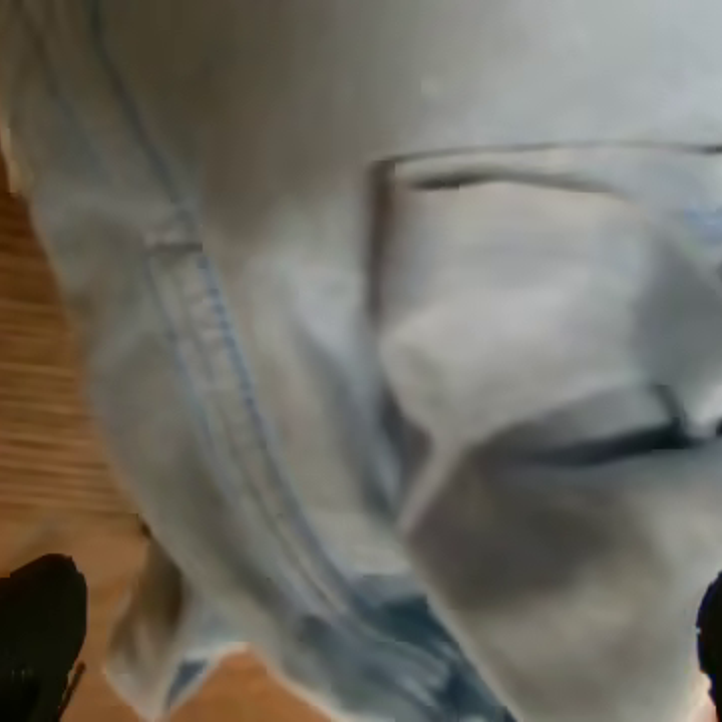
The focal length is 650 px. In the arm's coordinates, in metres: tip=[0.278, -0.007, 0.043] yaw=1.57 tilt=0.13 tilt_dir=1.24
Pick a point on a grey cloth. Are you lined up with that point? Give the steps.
Grey cloth: pixel (544, 277)
Spot straight below the gripper: (380, 519)
Error right in the picture ≈ 0.026 m
Error up in the picture ≈ 0.040 m
Picture right, in the arm's axes = (cos(yaw), sin(yaw)) = (cos(1.57), sin(1.57)) = (0.001, 1.000)
Picture up, in the arm's axes = (-sin(yaw), cos(yaw)) = (-1.000, 0.001)
Move = error right × picture right + error up × picture up = 0.026 × (0.001, 1.000) + 0.040 × (-1.000, 0.001) = (-0.040, 0.026) m
Goal = tip + move = (0.278, -0.007) + (-0.040, 0.026) = (0.238, 0.019) m
Distance to move = √((-0.040)² + 0.026²) = 0.048 m
Lined up (within 0.02 m)? 0.048 ≥ 0.02, so no
